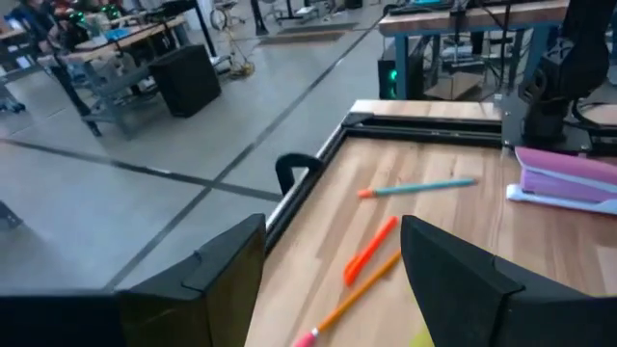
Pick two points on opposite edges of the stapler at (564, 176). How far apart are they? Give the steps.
Physical span ≈ 7.4 cm
Edge pixels: (560, 207), (568, 155)
Span in pixels = √((568 − 560)² + (207 − 155)²) = 53 px
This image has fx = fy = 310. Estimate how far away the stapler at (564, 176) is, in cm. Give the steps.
Depth = focal length × physical span ÷ span in pixels = 310 × 7.4 ÷ 53 = 43.3 cm
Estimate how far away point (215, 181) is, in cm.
230.9
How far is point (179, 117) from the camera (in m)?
3.506
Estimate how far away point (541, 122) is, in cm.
51.2
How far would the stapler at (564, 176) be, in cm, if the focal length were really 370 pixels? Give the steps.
Depth = focal length × physical span ÷ span in pixels = 370 × 7.4 ÷ 53 = 51.7 cm
